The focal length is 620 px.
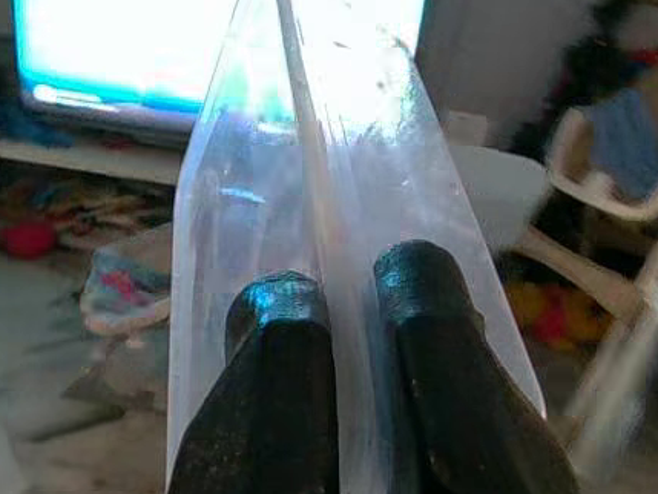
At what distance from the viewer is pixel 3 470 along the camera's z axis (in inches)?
41.18

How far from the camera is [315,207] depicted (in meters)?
0.105

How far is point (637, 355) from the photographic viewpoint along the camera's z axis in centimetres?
114.9

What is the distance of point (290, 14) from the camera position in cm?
14.2

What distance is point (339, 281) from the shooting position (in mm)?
96

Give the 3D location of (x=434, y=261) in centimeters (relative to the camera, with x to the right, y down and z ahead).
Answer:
(1.5, 0.2, 9.1)

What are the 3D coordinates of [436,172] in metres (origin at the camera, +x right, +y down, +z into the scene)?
(0.026, -0.018, 0.152)

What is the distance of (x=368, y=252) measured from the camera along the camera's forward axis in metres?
0.100

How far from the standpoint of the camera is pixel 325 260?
9.8 centimetres

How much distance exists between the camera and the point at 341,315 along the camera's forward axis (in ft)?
0.304

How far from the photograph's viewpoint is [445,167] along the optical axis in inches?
6.14

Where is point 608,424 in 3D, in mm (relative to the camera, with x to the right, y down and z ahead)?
(547, 348, 1216)
